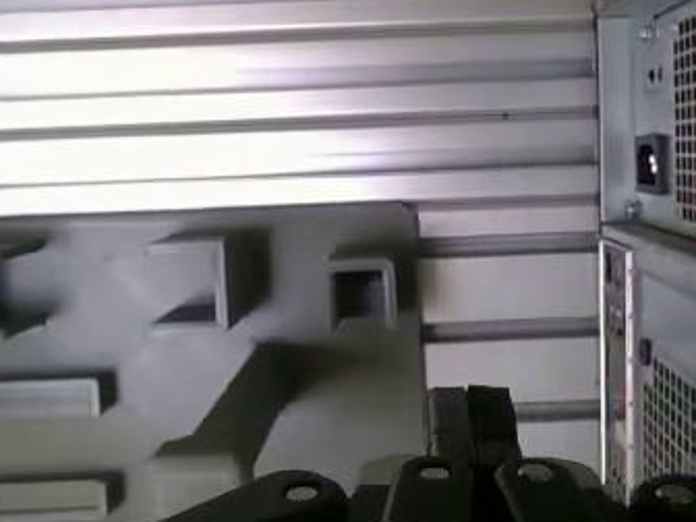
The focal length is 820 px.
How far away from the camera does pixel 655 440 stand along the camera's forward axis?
293 millimetres

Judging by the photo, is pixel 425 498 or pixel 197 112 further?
pixel 197 112

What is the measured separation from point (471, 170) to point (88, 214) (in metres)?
0.175

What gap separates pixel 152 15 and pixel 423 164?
0.458 feet

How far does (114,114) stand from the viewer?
37.5cm

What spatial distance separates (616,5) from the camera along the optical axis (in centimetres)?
32.0

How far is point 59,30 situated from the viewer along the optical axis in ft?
1.218

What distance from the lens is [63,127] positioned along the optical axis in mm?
379

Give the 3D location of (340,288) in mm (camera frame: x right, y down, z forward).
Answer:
(-3, 11, 347)

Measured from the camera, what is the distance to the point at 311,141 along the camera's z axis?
37.0 centimetres

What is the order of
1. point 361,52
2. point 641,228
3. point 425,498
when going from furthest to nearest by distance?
point 361,52 → point 641,228 → point 425,498

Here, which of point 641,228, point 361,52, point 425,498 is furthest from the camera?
point 361,52

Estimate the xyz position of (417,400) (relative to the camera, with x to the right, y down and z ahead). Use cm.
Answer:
(3.2, 6.3, 37.8)

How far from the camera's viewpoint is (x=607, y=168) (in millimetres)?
353

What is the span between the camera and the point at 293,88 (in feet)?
1.204

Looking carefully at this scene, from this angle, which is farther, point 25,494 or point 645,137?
point 25,494

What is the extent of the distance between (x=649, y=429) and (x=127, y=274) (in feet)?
0.755

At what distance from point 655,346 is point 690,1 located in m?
0.123

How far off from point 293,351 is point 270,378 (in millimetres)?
26

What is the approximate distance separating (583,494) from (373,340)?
0.261 m

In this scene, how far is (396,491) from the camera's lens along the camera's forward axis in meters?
0.118

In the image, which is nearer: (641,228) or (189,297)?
(641,228)

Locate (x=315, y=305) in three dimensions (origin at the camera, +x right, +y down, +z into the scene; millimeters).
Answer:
(-14, 20, 374)
